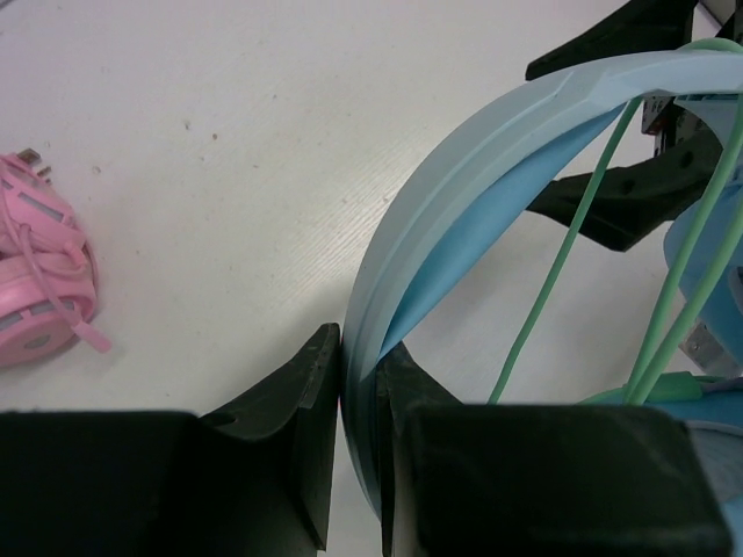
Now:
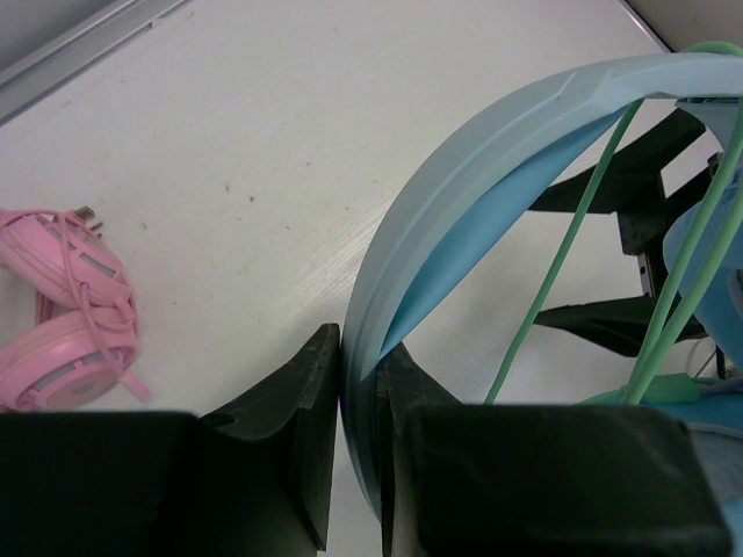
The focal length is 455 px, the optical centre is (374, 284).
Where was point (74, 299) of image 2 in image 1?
[15, 243]
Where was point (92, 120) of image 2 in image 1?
[29, 53]
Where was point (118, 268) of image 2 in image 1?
[68, 212]
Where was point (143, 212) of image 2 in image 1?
[96, 155]
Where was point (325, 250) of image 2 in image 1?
[297, 190]
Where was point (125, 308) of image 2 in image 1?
[77, 253]
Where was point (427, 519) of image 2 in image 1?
on the gripper
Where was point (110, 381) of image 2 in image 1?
[68, 335]
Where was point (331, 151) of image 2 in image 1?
[299, 83]
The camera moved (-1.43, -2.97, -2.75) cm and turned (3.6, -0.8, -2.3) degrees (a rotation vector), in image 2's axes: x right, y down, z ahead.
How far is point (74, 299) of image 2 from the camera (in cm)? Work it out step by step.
Match in image 1: (15, 243)
Lens distortion: small
Without the rotation = (15, 243) rotated by (-3.6, 0.8, 2.3) degrees = (28, 258)
Parallax in x = 28 − 74 = -46 px
Pixels from centre = 28 − 374 = -346 px
Depth = (focal length × move right − pixels from centre × move ahead) / parallax = (455 × (-1.43) − (-346) × (-2.75)) / (-46) = (-650.65 − 951.5) / (-46) = -1602.15 / (-46) = 34.8 cm
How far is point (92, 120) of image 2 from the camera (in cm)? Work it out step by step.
Match in image 1: (29, 53)
Lens distortion: small
Without the rotation = (29, 53) rotated by (-3.6, 0.8, 2.3) degrees = (57, 77)
Parallax in y = 77 − 120 = -43 px
Pixels from centre = 77 − 284 = -207 px
Depth = (focal length × move down − pixels from centre × move ahead) / parallax = (455 × (-2.97) − (-207) × (-2.75)) / (-43) = (-1351.35 − 569.25) / (-43) = -1920.6 / (-43) = 44.7 cm
